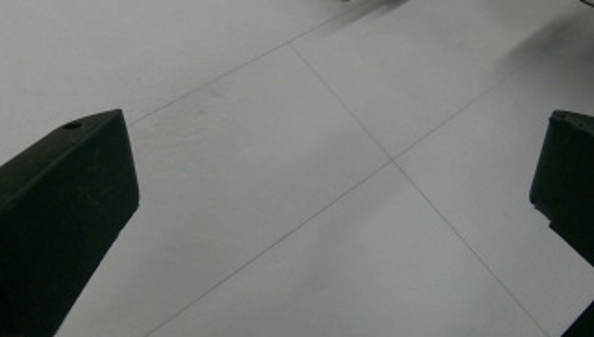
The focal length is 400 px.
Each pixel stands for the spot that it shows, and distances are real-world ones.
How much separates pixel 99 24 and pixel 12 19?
4.8 centimetres

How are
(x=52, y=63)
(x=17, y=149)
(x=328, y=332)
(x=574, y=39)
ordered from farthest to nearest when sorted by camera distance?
(x=574, y=39) > (x=52, y=63) > (x=17, y=149) > (x=328, y=332)

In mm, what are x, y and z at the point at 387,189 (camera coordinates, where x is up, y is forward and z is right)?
(-10, 198, 45)

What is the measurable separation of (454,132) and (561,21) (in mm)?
122

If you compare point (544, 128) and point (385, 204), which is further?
point (544, 128)

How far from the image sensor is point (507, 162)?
208 millimetres

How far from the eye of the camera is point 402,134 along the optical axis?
0.693 feet

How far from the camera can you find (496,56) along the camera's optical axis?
237 mm

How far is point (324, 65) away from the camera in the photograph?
22.7cm

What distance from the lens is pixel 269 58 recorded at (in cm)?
22.7

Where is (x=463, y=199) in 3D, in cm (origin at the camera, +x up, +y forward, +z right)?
(-1.5, 19.8, 8.3)

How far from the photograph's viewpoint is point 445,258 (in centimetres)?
18.6

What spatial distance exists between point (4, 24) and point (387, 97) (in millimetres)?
219

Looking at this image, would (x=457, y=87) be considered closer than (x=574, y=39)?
Yes

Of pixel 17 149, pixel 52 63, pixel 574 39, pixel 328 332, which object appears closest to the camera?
pixel 328 332

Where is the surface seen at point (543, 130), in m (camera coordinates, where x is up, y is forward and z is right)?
(0.021, 0.218, 0.137)

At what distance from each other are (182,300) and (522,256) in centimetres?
15.7

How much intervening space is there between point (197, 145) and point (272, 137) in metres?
0.038

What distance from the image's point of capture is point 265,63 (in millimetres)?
225

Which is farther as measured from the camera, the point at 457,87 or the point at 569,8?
the point at 569,8

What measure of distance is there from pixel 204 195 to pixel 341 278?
74mm

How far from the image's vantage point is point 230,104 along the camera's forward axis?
8.38 inches

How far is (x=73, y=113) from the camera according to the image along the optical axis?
20.5 cm
